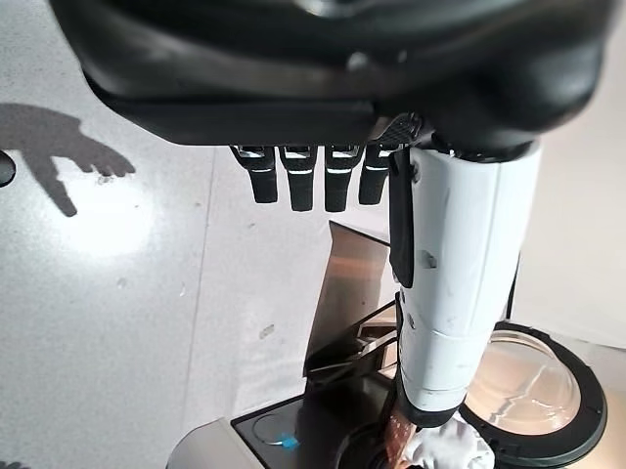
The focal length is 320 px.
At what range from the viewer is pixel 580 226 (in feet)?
5.84

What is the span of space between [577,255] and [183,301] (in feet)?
6.87

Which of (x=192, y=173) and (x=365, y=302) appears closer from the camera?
(x=192, y=173)

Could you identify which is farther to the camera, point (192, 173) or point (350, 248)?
point (350, 248)

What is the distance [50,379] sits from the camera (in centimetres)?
49.1

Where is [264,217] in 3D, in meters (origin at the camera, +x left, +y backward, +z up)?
(0.126, -0.715, 0.029)

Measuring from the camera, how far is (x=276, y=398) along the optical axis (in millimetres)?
795

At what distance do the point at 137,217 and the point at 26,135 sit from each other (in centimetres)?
18.0

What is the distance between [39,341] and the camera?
1.566ft

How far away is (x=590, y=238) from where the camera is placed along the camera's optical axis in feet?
5.70

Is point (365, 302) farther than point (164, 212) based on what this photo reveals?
Yes

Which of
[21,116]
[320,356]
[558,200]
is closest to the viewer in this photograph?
[21,116]

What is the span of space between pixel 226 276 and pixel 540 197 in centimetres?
206.7

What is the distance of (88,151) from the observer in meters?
0.49

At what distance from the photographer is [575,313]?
1.80 metres

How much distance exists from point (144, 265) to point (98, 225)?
98 mm

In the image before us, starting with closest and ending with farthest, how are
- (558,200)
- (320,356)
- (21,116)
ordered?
(21,116), (320,356), (558,200)

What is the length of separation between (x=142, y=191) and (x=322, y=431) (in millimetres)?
626

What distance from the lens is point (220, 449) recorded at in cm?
59.7

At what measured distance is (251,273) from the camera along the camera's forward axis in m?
0.71

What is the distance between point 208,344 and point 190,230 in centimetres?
24.5

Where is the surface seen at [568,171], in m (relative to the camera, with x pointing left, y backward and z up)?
(-1.453, -1.834, 0.345)

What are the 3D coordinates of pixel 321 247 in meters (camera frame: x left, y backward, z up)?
(-0.003, -0.845, -0.047)
